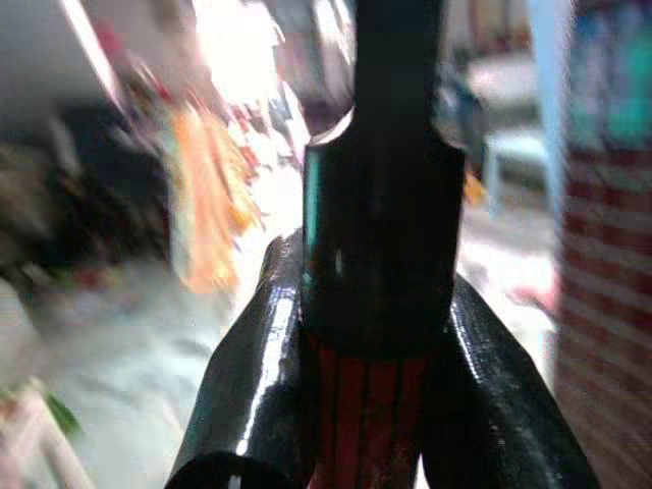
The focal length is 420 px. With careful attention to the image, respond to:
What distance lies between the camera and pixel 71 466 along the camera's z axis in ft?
2.888

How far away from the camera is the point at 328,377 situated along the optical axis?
6.3cm

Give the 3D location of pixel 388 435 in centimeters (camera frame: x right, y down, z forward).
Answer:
(1.0, 3.1, 6.7)

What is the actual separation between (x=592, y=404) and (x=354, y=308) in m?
0.725

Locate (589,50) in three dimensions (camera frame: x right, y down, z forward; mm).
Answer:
(295, -219, 468)

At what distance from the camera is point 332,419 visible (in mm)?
66

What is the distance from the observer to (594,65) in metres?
0.467

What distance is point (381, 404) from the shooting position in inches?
2.51

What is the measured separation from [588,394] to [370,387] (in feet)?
2.327

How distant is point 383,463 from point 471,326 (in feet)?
0.091

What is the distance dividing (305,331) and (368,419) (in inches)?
0.68

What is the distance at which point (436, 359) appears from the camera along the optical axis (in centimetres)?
6.3

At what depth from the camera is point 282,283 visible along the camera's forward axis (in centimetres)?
7.1

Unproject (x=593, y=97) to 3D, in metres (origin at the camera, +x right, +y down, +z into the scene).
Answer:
(0.306, -0.169, 0.478)

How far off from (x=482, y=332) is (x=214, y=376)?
0.040 meters

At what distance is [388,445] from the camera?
0.222ft

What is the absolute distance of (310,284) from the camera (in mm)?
61

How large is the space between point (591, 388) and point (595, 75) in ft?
1.445
